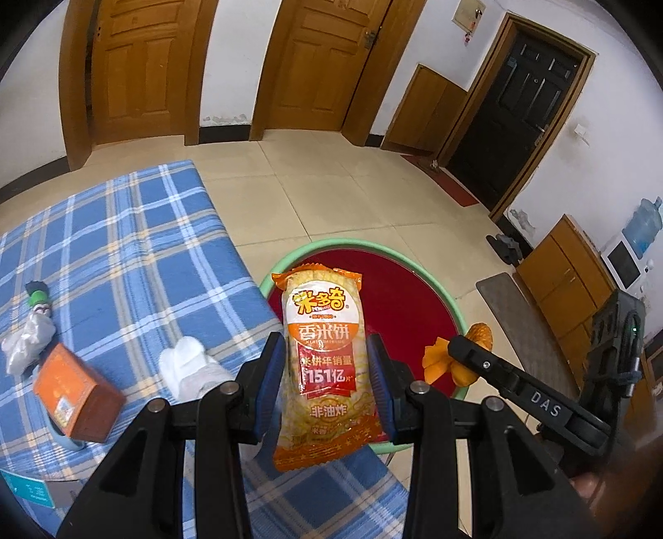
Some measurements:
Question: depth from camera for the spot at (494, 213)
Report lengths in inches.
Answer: 75.2

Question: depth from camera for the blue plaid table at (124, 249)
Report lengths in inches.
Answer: 7.6

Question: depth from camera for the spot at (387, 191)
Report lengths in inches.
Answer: 62.1

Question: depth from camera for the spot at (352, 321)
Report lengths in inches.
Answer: 4.6

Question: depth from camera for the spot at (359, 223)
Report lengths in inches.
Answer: 49.8

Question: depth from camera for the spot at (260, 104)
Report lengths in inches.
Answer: 53.3

